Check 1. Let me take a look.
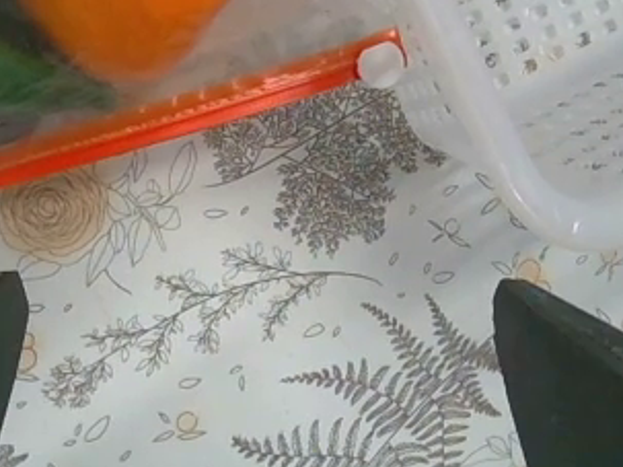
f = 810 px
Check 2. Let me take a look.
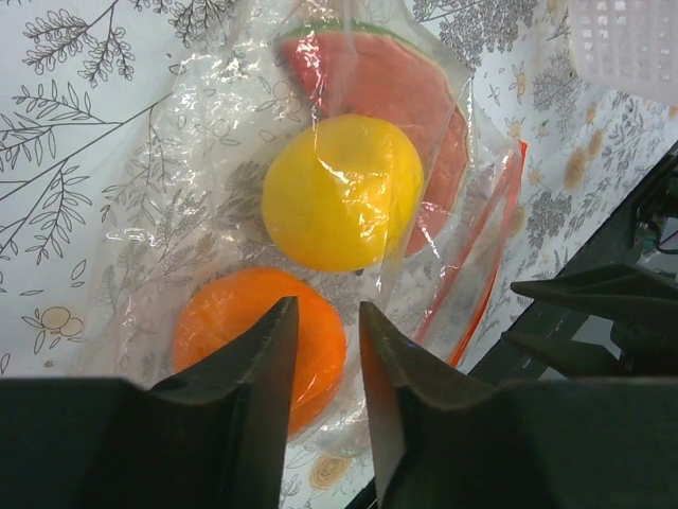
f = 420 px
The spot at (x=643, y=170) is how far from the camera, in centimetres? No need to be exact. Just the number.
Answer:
53
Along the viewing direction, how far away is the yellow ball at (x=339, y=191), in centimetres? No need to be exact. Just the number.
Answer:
17
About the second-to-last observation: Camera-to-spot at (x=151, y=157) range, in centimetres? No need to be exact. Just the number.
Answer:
29
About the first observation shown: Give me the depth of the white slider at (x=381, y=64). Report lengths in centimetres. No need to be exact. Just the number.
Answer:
26
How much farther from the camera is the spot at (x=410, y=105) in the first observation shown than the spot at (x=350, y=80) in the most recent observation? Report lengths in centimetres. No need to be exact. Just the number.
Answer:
9
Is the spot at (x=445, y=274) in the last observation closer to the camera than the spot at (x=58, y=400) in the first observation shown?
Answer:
No
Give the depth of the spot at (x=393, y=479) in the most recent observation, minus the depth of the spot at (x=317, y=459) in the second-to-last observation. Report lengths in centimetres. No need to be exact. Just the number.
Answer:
-24
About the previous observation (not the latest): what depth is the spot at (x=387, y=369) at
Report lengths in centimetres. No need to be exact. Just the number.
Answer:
32
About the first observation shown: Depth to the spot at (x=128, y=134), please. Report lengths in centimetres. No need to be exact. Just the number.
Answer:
24
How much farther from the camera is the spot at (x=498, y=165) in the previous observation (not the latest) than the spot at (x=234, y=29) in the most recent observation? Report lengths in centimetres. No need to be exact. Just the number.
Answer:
4
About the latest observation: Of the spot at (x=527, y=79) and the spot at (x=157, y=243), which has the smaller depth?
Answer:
spot at (x=157, y=243)
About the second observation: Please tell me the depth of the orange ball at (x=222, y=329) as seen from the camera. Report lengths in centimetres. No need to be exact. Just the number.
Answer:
16
